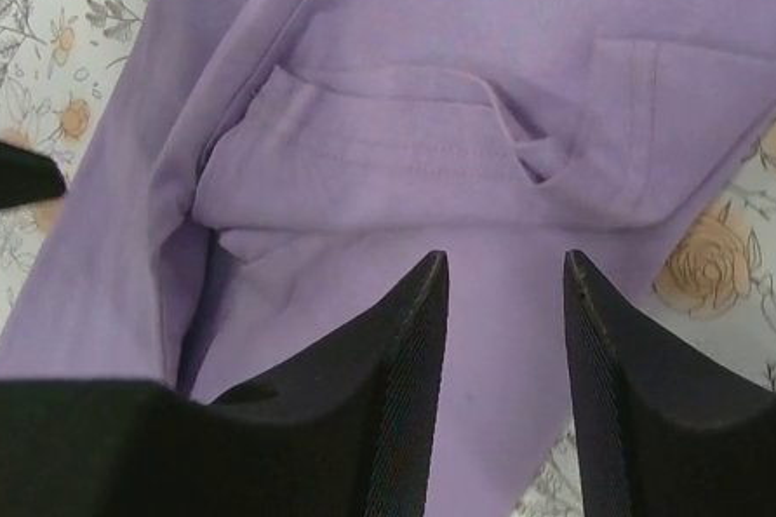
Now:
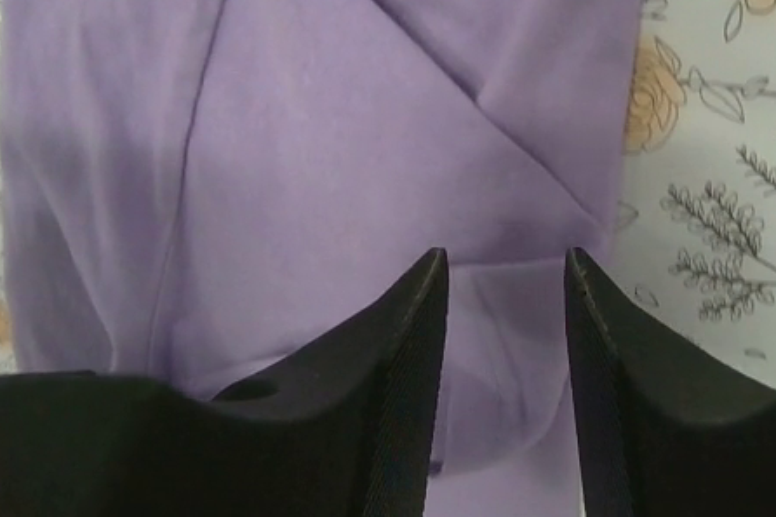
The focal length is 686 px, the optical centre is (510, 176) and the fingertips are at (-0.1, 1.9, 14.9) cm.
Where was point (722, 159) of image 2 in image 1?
[750, 362]
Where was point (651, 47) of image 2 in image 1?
[743, 235]
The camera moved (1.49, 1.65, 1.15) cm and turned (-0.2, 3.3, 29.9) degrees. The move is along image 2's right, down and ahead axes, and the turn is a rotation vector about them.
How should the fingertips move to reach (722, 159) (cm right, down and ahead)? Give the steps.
Match in image 1: (750, 362)
Lens distortion: small
With the camera's turn undone = (750, 362) rotated by (0.2, -3.3, -29.9) degrees = (766, 224)
Shift in y = 224 - 159 = 65 px
Pixels from centre = 224 - 176 = 48 px
Depth = (focal length · move down - pixels from centre · move ahead) / shift = (686 · 1.65 - 48 · 1.15) / 65 = (1131.9 - 55.2) / 65 = 1076.7 / 65 = 16.6 cm
Right of the camera = (x - centre x) · depth / focal length = (722 - 510) · 16.6 / 686 = 5.1 cm
Down from the camera = (y - centre y) · depth / focal length = (159 - 176) · 16.6 / 686 = -0.4 cm
Offset = (right, down, depth) - fingertips = (5.1, -0.4, 16.6) - (-0.1, 1.9, 14.9) = (5.2, -2.3, 1.7) cm
Between the fingers? no
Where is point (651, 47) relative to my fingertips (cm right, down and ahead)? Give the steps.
Match in image 1: (743, 235)
Lens distortion: small
With the camera's turn undone = (743, 235) rotated by (0.2, -3.3, -29.9) degrees = (699, 120)
Shift in y = 120 - 47 = 73 px
Pixels from centre = 120 - 176 = -56 px
Depth = (focal length · move down - pixels from centre · move ahead) / shift = (686 · 1.65 - (-56) · 1.15) / 73 = (1131.9 - (-64.4)) / 73 = 1196.3 / 73 = 16.4 cm
Right of the camera = (x - centre x) · depth / focal length = (651 - 510) · 16.4 / 686 = 3.4 cm
Down from the camera = (y - centre y) · depth / focal length = (47 - 176) · 16.4 / 686 = -3.1 cm
Offset = (right, down, depth) - fingertips = (3.4, -3.1, 16.4) - (-0.1, 1.9, 14.9) = (3.5, -5.0, 1.5) cm
Between the fingers? no
